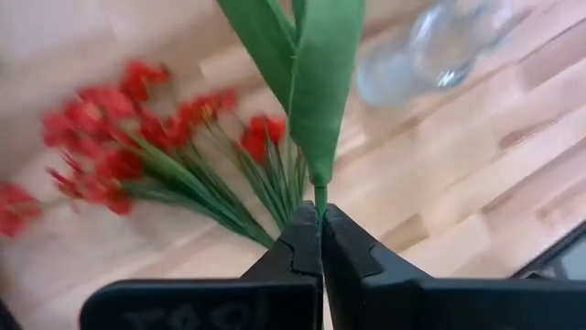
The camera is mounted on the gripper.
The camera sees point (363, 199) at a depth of 0.303 m.
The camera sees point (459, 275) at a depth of 0.339 m.
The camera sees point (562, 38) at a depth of 0.369 m.
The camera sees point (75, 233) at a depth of 0.236 m.
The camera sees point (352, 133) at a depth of 0.297 m.
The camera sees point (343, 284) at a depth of 0.071 m.
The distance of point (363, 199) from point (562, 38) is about 0.337 m.
